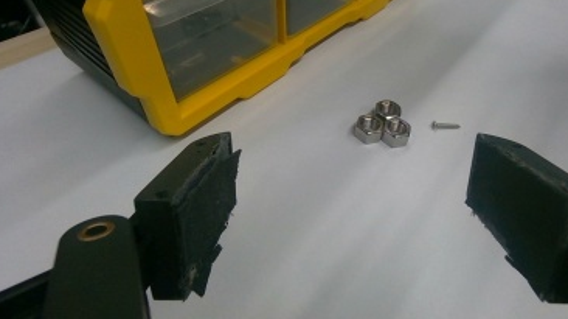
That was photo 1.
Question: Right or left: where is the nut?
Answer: right

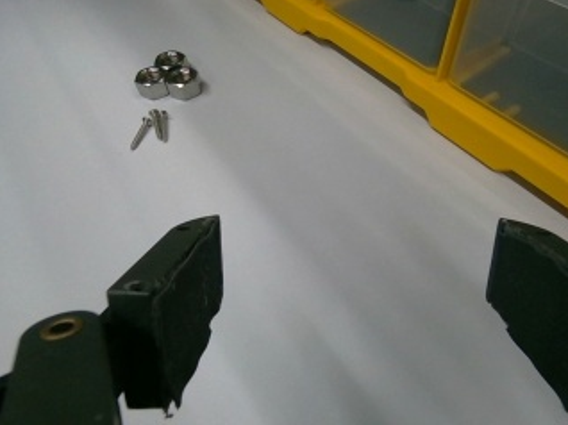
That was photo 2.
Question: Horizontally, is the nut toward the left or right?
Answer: left

